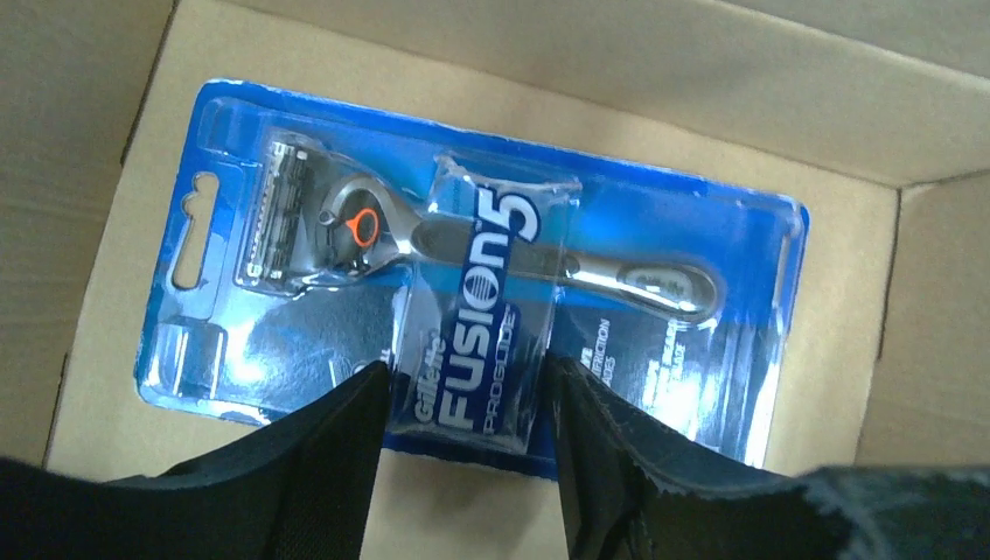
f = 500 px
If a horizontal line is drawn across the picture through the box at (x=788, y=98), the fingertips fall below it.
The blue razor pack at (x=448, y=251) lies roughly 3.7 centimeters from the fingertips.
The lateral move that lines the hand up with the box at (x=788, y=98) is 8.4 centimeters right.
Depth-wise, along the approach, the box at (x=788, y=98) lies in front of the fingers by 4.4 centimeters.
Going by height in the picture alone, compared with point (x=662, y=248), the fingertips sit lower.
